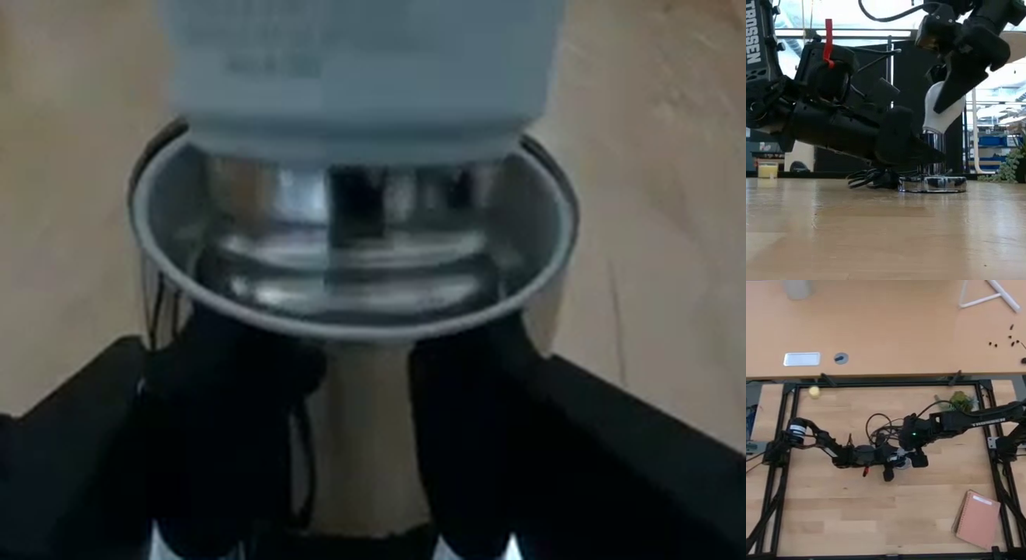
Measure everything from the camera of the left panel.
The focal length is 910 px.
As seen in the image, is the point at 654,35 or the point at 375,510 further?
the point at 654,35

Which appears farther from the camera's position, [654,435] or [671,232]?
[671,232]

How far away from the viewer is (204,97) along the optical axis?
71 millimetres

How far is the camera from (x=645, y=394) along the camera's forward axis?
0.178m

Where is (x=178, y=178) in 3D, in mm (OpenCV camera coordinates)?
(-18, -9, 81)

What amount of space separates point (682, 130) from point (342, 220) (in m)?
0.212

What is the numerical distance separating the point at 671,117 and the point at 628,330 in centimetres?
10.4

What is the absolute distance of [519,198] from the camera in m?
0.084

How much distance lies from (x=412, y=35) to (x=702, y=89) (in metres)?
0.245

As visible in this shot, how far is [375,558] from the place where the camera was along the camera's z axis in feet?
0.300

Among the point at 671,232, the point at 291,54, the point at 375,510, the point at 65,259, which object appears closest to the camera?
the point at 291,54

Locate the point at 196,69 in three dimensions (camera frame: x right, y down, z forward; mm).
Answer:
(-14, -17, 70)

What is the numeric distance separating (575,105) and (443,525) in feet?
0.667

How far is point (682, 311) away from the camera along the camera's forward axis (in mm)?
200

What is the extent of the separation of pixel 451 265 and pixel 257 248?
0.054 ft

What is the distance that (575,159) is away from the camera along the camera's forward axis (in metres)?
0.247

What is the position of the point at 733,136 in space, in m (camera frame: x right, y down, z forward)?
(0.098, -0.040, 0.266)

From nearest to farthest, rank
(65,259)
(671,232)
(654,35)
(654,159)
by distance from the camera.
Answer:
(65,259) < (671,232) < (654,159) < (654,35)

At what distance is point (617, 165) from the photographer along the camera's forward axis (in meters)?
0.248

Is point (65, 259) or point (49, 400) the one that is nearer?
point (49, 400)

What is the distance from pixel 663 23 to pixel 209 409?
0.289 meters

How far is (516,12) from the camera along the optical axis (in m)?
0.067

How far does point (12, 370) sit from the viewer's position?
165 millimetres
